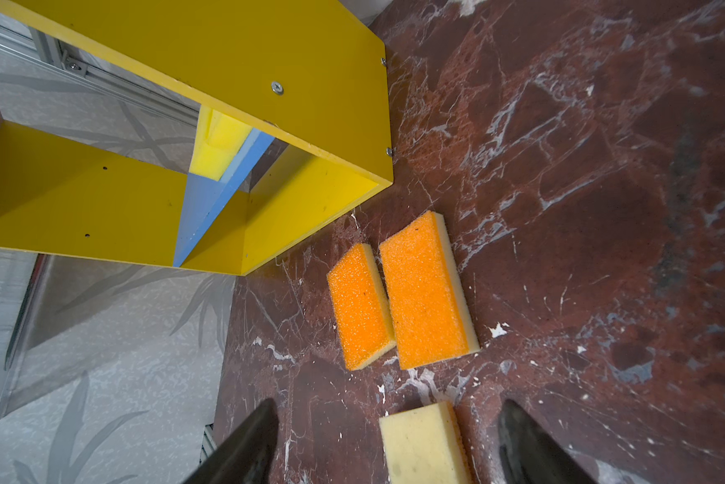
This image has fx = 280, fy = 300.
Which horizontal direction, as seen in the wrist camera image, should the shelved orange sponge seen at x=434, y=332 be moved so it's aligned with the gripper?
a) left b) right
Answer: a)
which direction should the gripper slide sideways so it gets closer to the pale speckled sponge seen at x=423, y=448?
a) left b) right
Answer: b)
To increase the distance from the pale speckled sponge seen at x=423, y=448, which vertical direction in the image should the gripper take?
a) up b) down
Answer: a)
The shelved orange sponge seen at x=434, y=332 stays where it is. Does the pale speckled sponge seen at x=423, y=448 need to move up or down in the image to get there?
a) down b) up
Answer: b)
